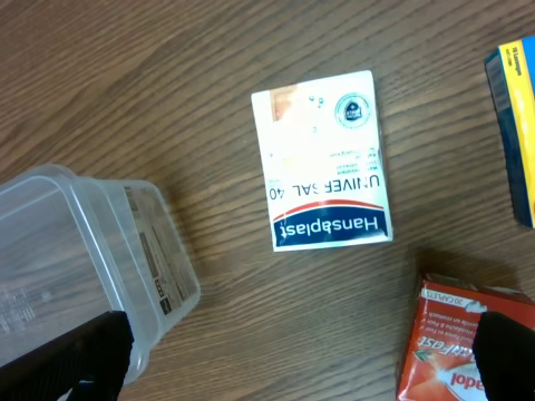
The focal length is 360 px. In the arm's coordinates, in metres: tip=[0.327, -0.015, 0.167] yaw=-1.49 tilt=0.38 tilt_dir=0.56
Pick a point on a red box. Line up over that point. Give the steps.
Red box: pixel (440, 378)
Where the gripper would land: (338, 232)
Error right in the picture ≈ 0.067 m
Error up in the picture ≈ -0.096 m
Picture right, in the arm's axes = (cos(yaw), sin(yaw)) = (cos(-1.49), sin(-1.49)) = (0.081, -0.997)
Picture up, in the arm's axes = (-sin(yaw), cos(yaw)) = (0.997, 0.081)
Move = error right * picture right + error up * picture up = 0.067 * (0.081, -0.997) + (-0.096) * (0.997, 0.081) = (-0.090, -0.075) m
New position = tip + move = (0.327, -0.015) + (-0.090, -0.075) = (0.237, -0.090) m
Distance to move = sqrt((-0.090)^2 + (-0.075)^2) = 0.117 m
Lined up before the move (within 0.02 m)? 0.117 >= 0.02, so no
